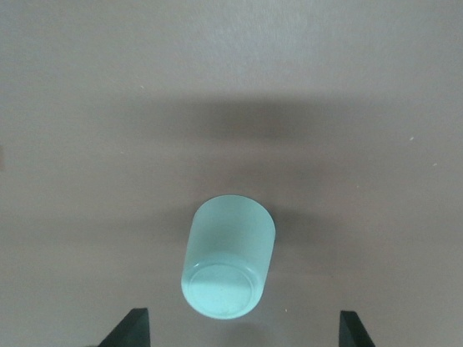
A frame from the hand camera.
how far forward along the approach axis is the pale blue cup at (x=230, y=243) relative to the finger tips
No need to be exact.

6cm

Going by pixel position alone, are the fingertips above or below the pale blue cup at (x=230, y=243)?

Below

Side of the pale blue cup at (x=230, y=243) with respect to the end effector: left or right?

Left

